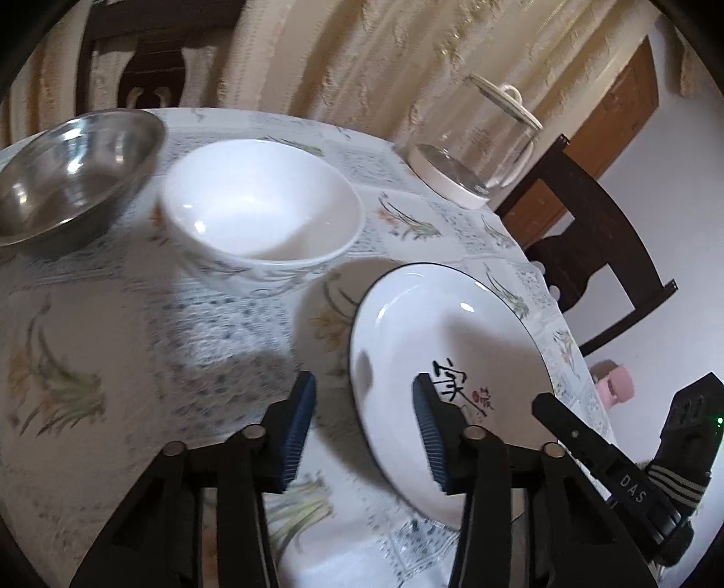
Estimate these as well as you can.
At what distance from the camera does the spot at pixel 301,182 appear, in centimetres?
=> around 17.5 centimetres
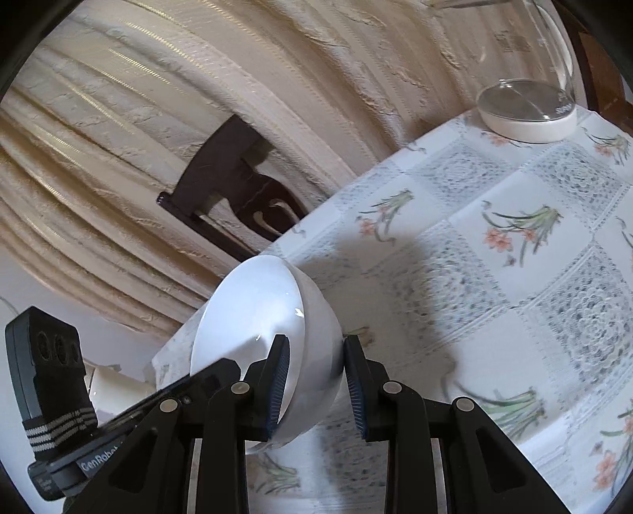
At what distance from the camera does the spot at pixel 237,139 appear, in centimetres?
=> around 47.1 centimetres
